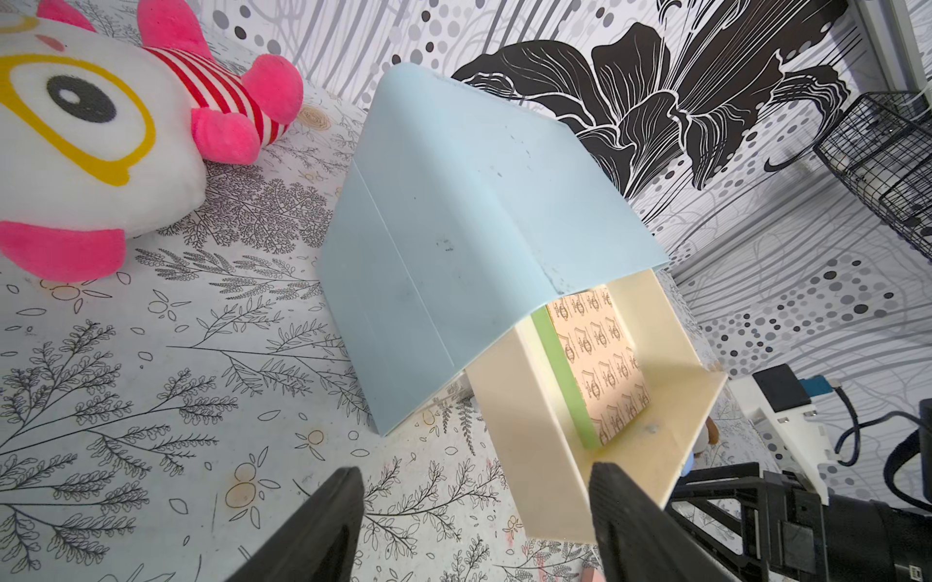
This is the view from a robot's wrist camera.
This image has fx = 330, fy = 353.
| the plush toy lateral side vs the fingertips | left |
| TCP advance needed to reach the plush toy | 0.120 m |
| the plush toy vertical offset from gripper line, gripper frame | 0.089 m up |
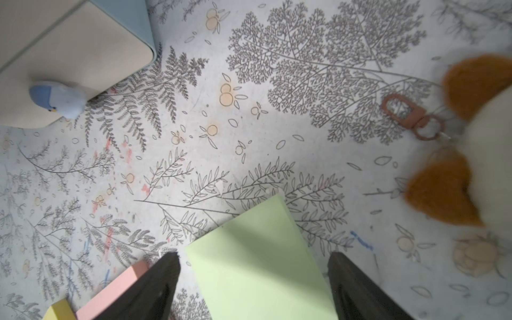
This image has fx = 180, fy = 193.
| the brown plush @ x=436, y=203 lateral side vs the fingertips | right |
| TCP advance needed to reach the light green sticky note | 0.009 m |
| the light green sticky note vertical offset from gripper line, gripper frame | 0.025 m down |
